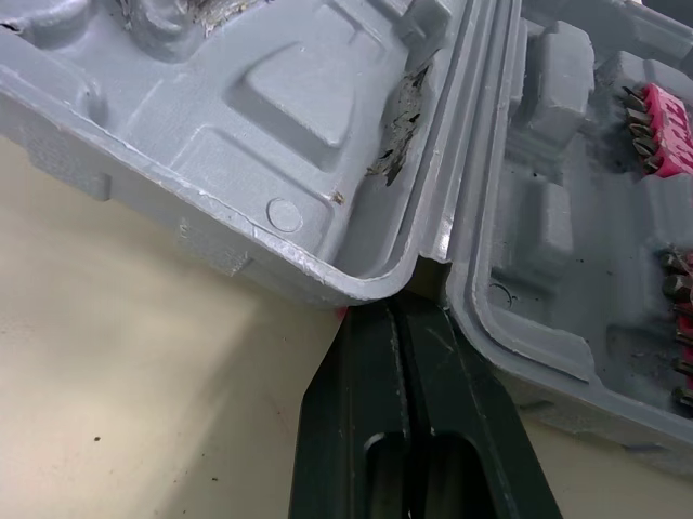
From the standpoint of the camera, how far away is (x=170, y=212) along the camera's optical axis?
62 mm

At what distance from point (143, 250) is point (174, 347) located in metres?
0.025

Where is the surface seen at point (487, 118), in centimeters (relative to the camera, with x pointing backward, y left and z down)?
(-10.9, -3.6, -3.6)

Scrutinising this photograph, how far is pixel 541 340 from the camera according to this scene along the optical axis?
0.080 meters

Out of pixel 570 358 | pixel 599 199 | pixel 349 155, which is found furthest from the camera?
pixel 599 199

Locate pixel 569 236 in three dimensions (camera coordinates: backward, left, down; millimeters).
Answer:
(-111, -57, -6)

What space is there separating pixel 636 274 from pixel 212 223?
113 millimetres

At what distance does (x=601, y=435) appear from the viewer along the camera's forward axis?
0.091 meters

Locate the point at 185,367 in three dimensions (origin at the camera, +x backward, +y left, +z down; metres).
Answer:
(-0.093, 0.036, 0.024)

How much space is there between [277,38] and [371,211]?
0.177 feet

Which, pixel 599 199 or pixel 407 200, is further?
pixel 599 199

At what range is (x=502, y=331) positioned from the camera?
0.252 ft

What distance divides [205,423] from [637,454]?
3.83 inches

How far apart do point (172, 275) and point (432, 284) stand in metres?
0.061

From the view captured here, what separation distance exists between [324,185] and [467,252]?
0.035 m

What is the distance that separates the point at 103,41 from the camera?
0.249ft

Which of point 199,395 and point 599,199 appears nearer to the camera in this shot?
point 199,395

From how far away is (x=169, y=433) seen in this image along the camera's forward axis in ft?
0.281

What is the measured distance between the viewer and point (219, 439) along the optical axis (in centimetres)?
8.8

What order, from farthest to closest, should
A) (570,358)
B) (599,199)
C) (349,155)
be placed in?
(599,199) → (349,155) → (570,358)

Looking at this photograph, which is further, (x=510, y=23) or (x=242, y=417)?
(x=510, y=23)

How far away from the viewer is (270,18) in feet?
0.355

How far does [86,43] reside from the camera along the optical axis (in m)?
0.073
